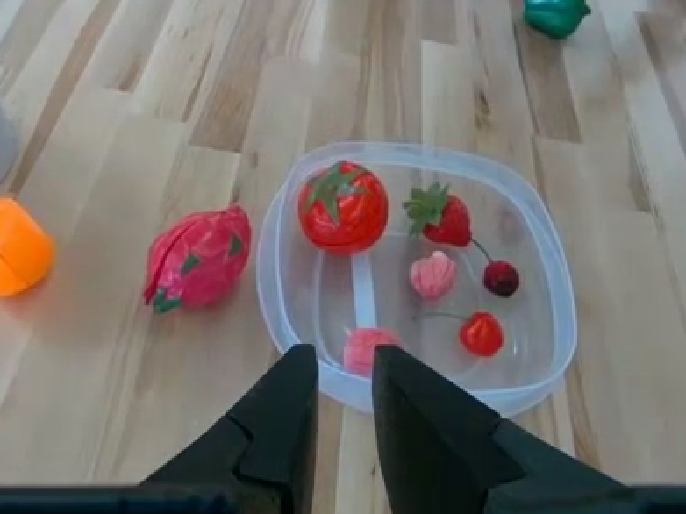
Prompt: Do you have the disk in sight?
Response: No.

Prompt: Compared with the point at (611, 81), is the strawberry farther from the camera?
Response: No.

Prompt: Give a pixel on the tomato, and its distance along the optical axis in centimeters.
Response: (341, 204), 33 cm

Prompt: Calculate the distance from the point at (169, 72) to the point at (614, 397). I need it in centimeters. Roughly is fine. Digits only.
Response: 39

